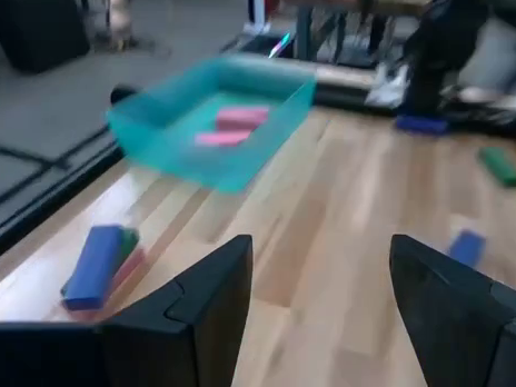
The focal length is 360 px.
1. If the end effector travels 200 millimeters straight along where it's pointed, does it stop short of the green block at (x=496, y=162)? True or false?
true
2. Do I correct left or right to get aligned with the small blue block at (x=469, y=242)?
right
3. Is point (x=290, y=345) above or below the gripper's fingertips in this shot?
below
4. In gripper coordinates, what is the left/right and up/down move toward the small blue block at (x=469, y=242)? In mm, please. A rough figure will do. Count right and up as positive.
(159, -110)
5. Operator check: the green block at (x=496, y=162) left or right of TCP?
right
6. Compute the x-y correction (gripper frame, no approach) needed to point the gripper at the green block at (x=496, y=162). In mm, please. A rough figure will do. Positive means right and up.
(250, -69)
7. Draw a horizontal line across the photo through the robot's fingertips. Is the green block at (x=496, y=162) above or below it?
above
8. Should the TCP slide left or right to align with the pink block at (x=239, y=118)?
left
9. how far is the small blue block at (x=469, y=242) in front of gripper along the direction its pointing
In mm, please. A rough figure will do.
211
